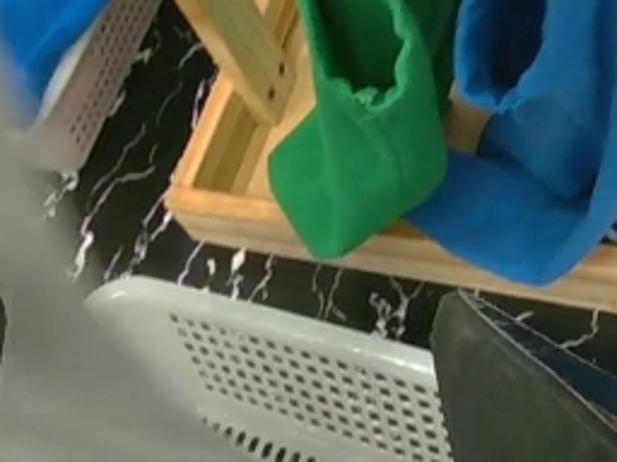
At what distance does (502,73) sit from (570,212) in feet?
0.62

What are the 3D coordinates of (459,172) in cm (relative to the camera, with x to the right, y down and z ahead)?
(8.4, -3.4, 54.5)

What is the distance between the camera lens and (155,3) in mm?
776

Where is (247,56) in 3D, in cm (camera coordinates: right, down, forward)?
(-4.2, -11.8, 63.3)

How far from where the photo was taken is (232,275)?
2.099 ft

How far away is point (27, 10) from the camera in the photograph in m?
0.64

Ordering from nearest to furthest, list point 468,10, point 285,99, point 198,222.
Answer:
point 468,10, point 198,222, point 285,99

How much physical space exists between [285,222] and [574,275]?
0.563ft

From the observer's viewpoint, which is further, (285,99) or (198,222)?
(285,99)

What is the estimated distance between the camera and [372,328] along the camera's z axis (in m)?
0.59

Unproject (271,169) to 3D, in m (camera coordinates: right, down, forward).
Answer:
(-0.024, -0.038, 0.584)

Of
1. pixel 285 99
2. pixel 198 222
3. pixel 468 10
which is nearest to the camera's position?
pixel 468 10

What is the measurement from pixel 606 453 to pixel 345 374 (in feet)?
1.32

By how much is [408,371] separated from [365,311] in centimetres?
14.3

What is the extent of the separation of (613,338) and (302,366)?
0.581ft

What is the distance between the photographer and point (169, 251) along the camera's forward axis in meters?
0.67

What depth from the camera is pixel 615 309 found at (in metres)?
0.54

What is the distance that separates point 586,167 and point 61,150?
0.41 meters

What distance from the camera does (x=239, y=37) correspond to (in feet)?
2.04

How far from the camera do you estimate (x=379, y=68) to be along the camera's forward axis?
34.7cm

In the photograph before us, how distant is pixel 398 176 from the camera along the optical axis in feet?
1.45
